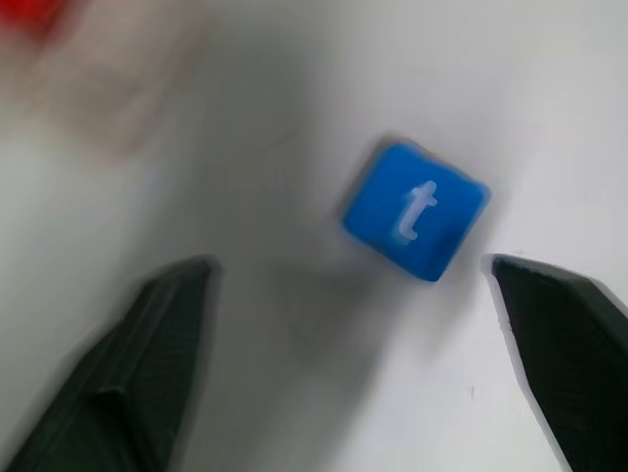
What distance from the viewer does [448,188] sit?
12.1 centimetres

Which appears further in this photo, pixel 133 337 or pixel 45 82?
pixel 45 82

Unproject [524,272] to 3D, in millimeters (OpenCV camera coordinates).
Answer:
(46, 8, 89)

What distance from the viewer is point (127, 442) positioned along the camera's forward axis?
0.061m

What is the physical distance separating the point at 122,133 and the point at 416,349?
12.1 cm

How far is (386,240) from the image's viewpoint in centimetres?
12.2

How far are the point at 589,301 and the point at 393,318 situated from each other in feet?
0.216

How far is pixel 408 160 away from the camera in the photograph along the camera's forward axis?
124 millimetres

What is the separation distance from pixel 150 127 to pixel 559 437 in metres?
0.140

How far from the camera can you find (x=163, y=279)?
3.00 inches

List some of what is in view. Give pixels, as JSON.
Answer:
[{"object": "wooden tray", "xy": [113, 83]}, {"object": "red block", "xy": [25, 11]}]

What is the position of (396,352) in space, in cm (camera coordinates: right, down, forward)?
(2.7, 3.7, 13.0)

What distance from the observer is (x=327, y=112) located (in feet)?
0.461

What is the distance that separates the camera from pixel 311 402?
5.08 inches

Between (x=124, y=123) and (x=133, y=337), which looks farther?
(x=124, y=123)

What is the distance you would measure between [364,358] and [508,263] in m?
0.056

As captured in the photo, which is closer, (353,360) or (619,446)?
(619,446)

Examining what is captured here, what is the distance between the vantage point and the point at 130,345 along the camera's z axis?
6.2 centimetres
